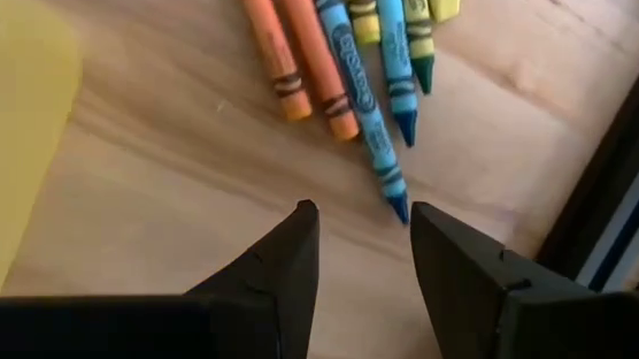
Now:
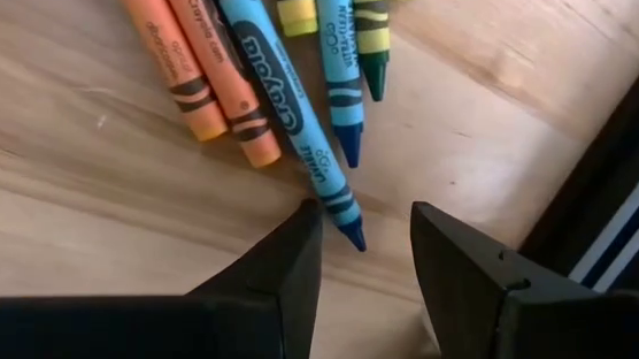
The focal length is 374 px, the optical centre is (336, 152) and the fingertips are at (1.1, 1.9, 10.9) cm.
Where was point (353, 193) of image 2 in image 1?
[403, 173]
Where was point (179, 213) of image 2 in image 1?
[265, 182]
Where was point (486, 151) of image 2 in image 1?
[513, 143]
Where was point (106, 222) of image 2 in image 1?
[201, 185]
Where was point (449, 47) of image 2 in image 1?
[478, 58]
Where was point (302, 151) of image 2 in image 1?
[370, 130]
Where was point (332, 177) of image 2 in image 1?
[390, 153]
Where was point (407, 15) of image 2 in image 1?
[444, 33]
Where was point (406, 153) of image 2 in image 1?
[448, 141]
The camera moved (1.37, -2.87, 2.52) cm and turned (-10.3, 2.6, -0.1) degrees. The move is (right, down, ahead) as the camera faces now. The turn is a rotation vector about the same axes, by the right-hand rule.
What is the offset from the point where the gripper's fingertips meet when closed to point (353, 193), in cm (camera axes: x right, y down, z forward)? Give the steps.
Match in image 1: (403, 173)
Lens distortion: small
Corrected for the turn = (403, 173) rotated by (10.3, -2.6, 0.1) degrees = (386, 106)
Shift in y = 106 − 193 = -87 px
Pixels from centre = 106 − 152 = -46 px
Depth = (focal length × move down − pixels from centre × move ahead) ÷ shift = (374 × (-2.87) − (-46) × 2.52) ÷ (-87) = (-1073.38 − (-115.92)) ÷ (-87) = -957.46 ÷ (-87) = 11.0 cm
Right of the camera = (x − centre x) × depth ÷ focal length = (353 − 336) × 11.0 ÷ 374 = 0.5 cm
Down from the camera = (y − centre y) × depth ÷ focal length = (193 − 152) × 11.0 ÷ 374 = 1.2 cm
From the fingertips = (right, down, depth) − fingertips = (0.5, 1.2, 11.0) − (1.1, 1.9, 10.9) = (-0.6, -0.7, 0.1) cm
Would closing now pinch that exact spot? yes
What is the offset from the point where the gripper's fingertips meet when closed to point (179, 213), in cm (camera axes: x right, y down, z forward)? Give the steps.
Match in image 1: (265, 182)
Lens distortion: small
Corrected for the turn = (265, 182) rotated by (10.3, -2.6, 0.1) degrees = (247, 114)
Shift in y = 114 − 213 = -99 px
Pixels from centre = 114 − 152 = -38 px
Depth = (focal length × move down − pixels from centre × move ahead) ÷ shift = (374 × (-2.87) − (-38) × 2.52) ÷ (-99) = (-1073.38 − (-95.76)) ÷ (-99) = -977.62 ÷ (-99) = 9.9 cm
Right of the camera = (x − centre x) × depth ÷ focal length = (179 − 336) × 9.9 ÷ 374 = -4.2 cm
Down from the camera = (y − centre y) × depth ÷ focal length = (213 − 152) × 9.9 ÷ 374 = 1.6 cm
From the fingertips = (right, down, depth) − fingertips = (-4.2, 1.6, 9.9) − (1.1, 1.9, 10.9) = (-5.3, -0.3, -1.0) cm
Would closing now pinch that exact spot? no
